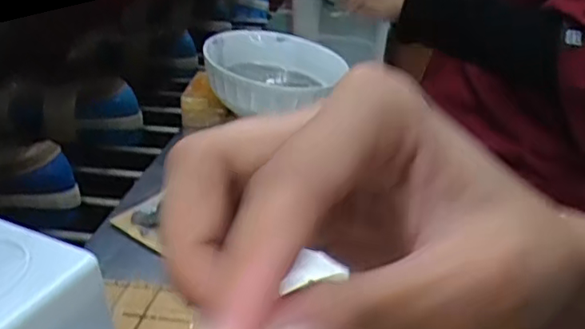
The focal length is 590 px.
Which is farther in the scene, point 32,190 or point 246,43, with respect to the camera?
point 246,43

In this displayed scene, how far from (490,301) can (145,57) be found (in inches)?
38.64

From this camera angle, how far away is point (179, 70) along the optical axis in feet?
3.359

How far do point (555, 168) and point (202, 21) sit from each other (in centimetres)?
71.6

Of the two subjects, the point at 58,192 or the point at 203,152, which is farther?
the point at 58,192

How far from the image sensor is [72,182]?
0.646 metres

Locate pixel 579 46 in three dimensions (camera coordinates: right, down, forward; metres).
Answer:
(0.282, -0.116, 0.583)

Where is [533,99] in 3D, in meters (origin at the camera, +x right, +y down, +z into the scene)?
(0.281, -0.076, 0.691)

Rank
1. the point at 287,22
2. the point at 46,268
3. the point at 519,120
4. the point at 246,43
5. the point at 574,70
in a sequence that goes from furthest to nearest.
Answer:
the point at 287,22
the point at 246,43
the point at 519,120
the point at 574,70
the point at 46,268

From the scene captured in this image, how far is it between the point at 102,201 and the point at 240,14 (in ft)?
2.470

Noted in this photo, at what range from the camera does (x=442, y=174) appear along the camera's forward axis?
152 millimetres

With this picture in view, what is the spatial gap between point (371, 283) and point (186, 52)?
3.043ft

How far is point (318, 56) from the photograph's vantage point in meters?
0.773

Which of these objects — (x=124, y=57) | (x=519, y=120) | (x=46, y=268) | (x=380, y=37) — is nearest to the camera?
(x=46, y=268)

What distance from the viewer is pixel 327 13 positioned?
47.62 inches

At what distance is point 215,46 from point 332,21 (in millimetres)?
507

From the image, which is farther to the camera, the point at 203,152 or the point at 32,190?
the point at 32,190

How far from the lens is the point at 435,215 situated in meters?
0.150

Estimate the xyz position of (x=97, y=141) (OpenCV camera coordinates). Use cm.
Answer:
(-25.9, -3.0, 78.6)

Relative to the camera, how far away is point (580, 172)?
0.766 metres

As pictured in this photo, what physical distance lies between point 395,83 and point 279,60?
0.659 meters

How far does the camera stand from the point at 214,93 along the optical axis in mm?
706

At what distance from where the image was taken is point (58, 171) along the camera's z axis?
25.06 inches
